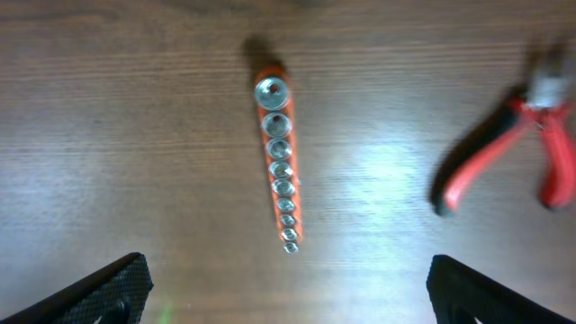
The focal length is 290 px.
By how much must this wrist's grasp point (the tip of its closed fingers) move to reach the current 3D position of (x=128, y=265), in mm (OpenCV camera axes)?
(-45, -5, -11)

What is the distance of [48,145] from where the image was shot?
0.180 metres

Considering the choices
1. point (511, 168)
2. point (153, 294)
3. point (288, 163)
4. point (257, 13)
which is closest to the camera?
point (257, 13)

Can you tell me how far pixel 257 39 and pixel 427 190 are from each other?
14.4cm

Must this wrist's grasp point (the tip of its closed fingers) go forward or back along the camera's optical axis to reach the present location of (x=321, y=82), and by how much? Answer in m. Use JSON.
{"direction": "forward", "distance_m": 0.063}

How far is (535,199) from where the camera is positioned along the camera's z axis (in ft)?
0.648

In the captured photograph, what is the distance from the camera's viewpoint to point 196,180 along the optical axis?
7.61 inches

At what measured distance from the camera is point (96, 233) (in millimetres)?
220

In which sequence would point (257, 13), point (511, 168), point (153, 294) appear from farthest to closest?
1. point (153, 294)
2. point (511, 168)
3. point (257, 13)

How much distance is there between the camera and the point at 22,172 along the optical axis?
191 mm

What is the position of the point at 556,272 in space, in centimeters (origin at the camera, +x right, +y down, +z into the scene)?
(22.1, 9.1, 23.6)

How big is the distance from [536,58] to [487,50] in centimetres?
2.7

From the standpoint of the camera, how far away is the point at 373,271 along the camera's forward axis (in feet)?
0.781

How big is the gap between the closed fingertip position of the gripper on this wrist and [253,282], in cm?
16.9

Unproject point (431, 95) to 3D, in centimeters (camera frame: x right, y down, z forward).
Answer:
(8.1, -3.6, 16.1)

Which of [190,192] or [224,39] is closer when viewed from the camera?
[224,39]

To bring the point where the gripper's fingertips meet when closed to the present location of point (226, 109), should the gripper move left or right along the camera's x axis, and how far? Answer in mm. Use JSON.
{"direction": "left", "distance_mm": 33}

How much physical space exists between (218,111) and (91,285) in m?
0.114

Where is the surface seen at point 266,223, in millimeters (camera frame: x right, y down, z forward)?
(-13, 46, 212)

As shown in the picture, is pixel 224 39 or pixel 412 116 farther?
pixel 412 116

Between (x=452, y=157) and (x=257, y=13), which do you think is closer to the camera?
(x=257, y=13)

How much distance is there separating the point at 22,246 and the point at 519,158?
0.364 meters

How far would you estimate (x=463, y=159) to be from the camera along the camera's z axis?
18.1 cm

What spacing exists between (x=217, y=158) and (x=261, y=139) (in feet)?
0.105

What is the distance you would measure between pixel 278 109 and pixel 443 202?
12.4cm

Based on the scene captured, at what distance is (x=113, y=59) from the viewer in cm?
15.3

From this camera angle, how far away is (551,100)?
150mm
